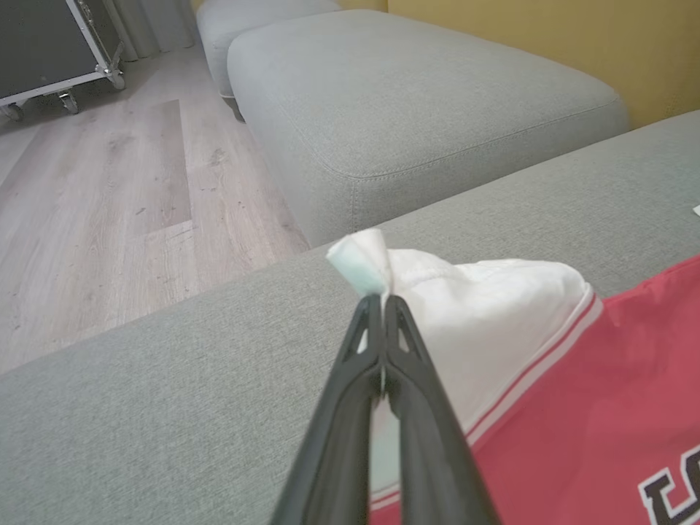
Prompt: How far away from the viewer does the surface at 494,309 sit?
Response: Roughly 12.4 cm from the viewpoint.

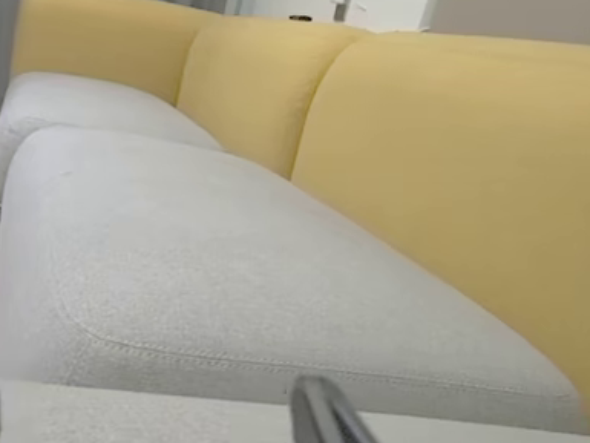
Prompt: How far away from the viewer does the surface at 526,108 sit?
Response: Roughly 109.1 cm from the viewpoint.

